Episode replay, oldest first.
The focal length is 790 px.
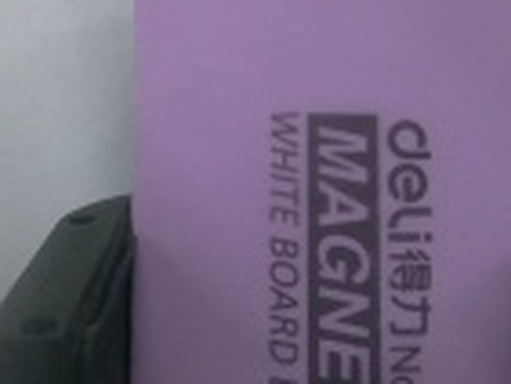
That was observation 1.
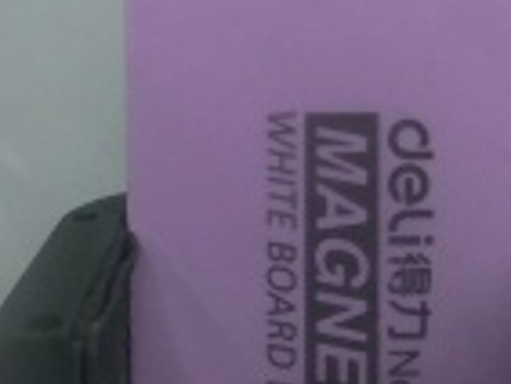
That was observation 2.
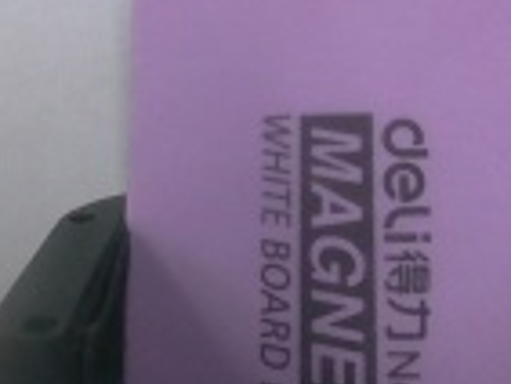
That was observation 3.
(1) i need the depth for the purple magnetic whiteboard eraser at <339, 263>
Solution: approximately 8.3 cm
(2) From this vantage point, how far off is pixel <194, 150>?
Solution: approximately 8.6 cm
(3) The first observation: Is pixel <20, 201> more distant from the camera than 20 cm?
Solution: nope
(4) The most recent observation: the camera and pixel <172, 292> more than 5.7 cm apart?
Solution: yep
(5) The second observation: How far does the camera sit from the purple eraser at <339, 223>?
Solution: approximately 8.7 cm
